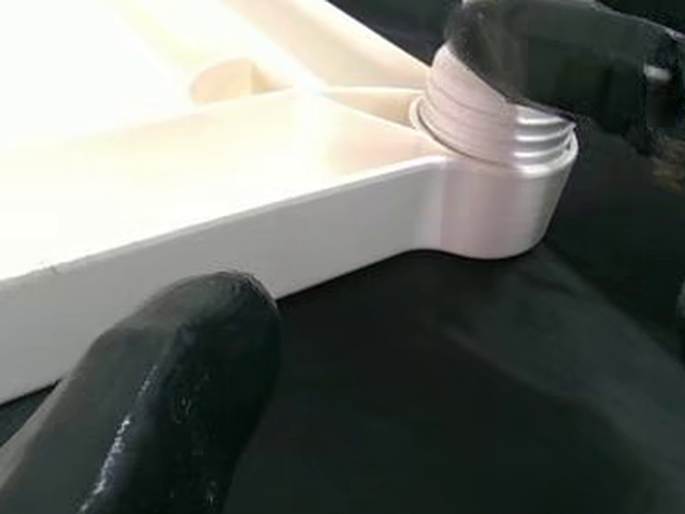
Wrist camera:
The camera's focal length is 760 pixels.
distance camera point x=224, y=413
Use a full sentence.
Point x=224, y=413 sits 82 mm from the camera.
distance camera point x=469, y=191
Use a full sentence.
Point x=469, y=191 sits 220 mm from the camera.
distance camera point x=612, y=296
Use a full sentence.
Point x=612, y=296 sits 235 mm from the camera.
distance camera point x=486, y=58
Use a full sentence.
Point x=486, y=58 sits 185 mm from the camera.
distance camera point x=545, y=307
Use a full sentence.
Point x=545, y=307 sits 228 mm from the camera.
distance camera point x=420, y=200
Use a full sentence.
Point x=420, y=200 sits 219 mm from the camera.
